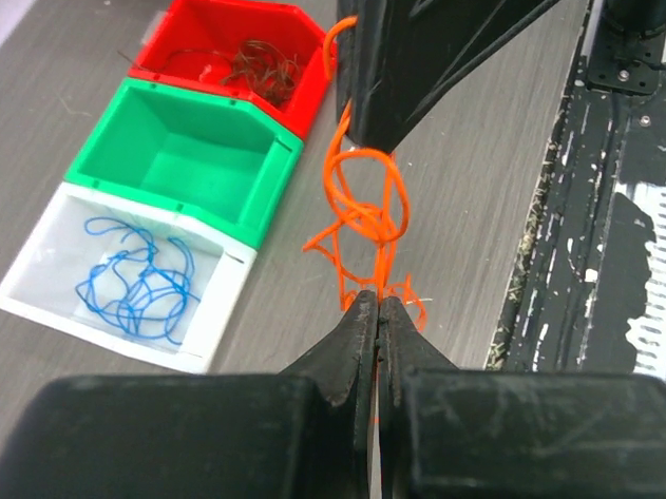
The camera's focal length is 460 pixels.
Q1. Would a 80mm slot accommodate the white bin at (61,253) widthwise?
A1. no

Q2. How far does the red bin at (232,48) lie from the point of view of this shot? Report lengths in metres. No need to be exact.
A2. 0.53m

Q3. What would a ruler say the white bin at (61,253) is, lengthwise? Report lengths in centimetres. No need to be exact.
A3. 19cm

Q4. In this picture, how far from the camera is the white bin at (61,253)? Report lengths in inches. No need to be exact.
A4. 16in

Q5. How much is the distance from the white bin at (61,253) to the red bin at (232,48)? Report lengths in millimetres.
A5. 289mm

